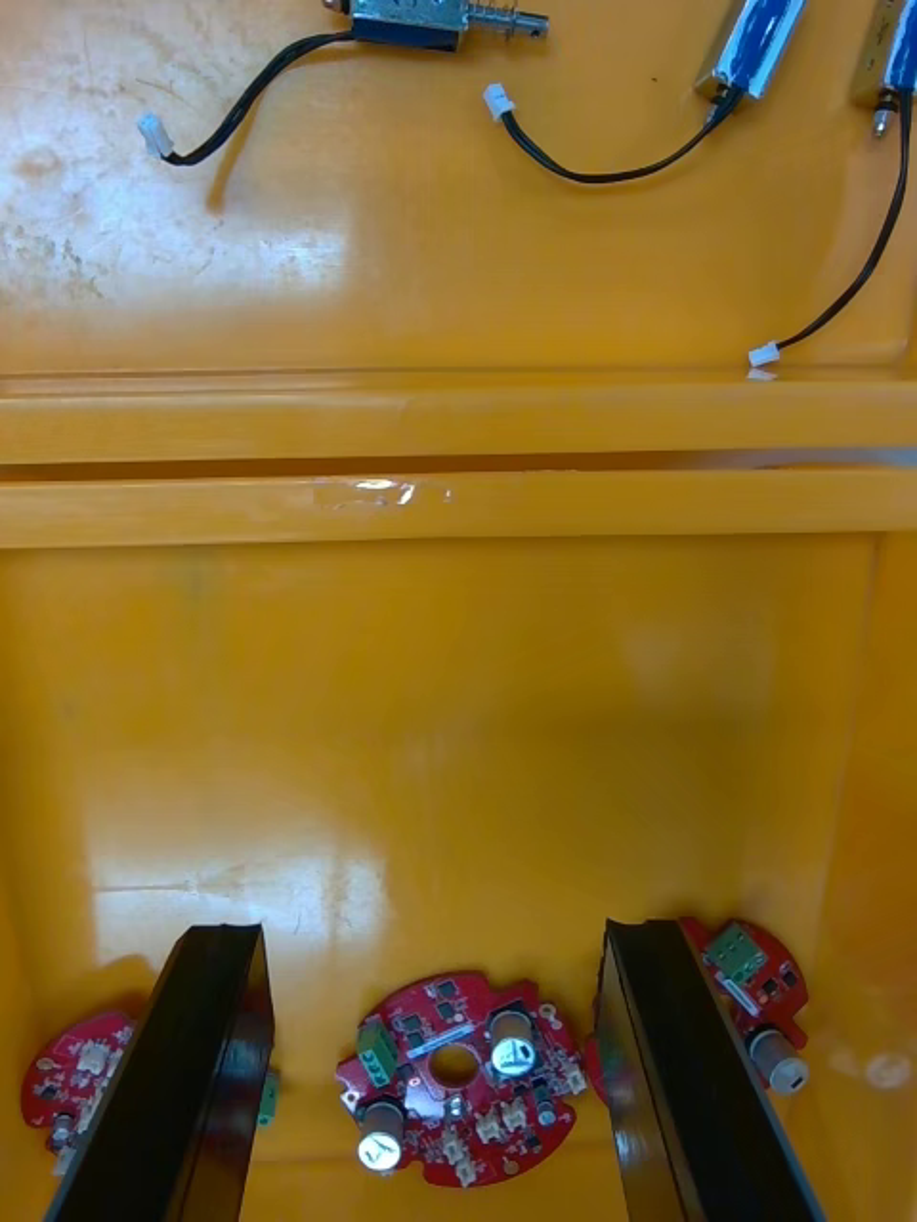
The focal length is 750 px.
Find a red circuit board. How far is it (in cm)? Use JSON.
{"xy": [421, 1020], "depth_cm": 28.4}
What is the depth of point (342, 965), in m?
0.280
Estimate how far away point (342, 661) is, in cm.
24.7
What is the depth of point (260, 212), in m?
0.212
